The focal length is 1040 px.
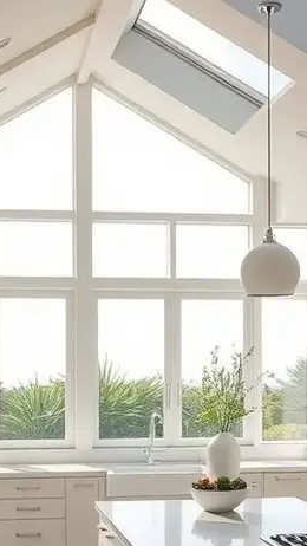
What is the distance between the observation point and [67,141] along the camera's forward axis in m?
7.73

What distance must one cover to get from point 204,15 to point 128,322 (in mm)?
2522

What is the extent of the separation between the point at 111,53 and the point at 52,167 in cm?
99

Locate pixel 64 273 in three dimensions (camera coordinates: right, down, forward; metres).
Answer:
(-0.65, 0.01, 7.59)

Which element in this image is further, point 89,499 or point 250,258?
point 89,499

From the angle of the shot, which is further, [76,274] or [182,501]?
[76,274]

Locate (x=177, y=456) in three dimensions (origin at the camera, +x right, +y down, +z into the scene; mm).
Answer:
(175, 1328, 7421)

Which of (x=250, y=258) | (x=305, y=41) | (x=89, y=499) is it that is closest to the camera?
(x=250, y=258)

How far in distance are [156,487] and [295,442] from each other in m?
1.44

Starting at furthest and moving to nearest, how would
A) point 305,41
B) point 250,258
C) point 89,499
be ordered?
point 89,499
point 305,41
point 250,258

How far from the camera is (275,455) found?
24.9ft

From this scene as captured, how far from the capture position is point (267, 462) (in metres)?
7.28

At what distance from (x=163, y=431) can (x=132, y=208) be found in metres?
1.65

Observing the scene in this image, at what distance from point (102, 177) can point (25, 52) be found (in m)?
1.39

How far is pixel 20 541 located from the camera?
659cm

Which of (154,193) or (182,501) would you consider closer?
(182,501)

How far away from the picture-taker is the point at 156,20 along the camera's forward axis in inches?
265

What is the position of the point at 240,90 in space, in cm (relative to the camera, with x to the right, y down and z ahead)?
(56, -116, 681)

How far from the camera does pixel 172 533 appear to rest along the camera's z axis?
3.81m

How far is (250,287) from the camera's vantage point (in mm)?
4230

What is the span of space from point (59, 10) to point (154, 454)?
3060mm

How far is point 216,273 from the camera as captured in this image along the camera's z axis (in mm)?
7761

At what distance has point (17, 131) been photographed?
7662mm
